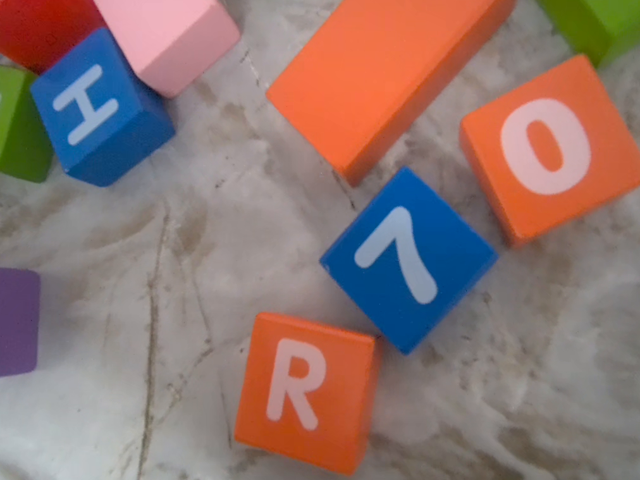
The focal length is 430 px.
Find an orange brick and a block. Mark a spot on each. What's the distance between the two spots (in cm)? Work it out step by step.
Orange brick: pixel (548, 143), depth ≈ 9.0 cm
Block: pixel (430, 4), depth ≈ 9.9 cm
Gap across the image ≈ 4.0 cm
Depth gap = 9.9 - 9.0 = 0.9 cm
Straight-line distance = √(gap across the image² + depth gap²) = √(4.0² + 0.9²) = 4.1 cm
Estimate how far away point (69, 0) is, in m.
0.12
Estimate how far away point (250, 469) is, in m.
0.11
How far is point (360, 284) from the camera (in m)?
0.10
